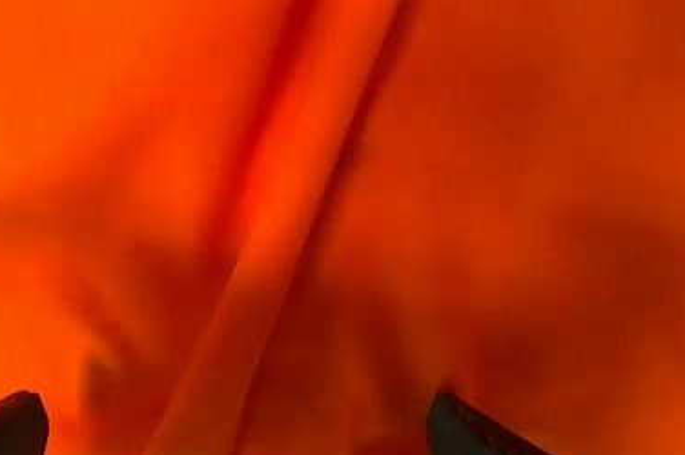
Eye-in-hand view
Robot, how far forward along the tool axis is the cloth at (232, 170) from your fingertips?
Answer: Something like 25 mm.
